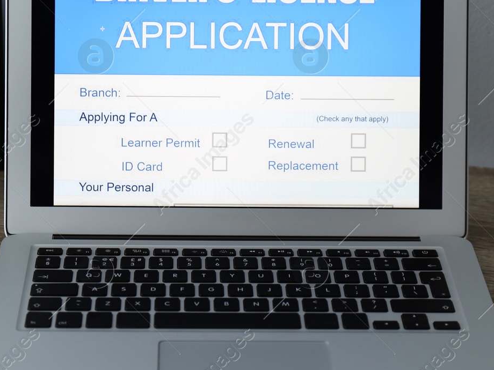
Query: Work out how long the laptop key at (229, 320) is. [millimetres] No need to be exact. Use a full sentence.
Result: Measured end to end, the laptop key at (229, 320) is approximately 83 mm.
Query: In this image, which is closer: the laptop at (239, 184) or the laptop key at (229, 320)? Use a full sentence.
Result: Checking the laptop at (239, 184) against the laptop key at (229, 320), the one with less depth is the laptop key.
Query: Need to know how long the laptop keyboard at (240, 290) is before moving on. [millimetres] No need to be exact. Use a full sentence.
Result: The longest measurement of the laptop keyboard at (240, 290) is around 247 mm.
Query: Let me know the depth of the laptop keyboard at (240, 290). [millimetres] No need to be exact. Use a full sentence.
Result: The distance between the lens and the laptop keyboard at (240, 290) is 513 mm.
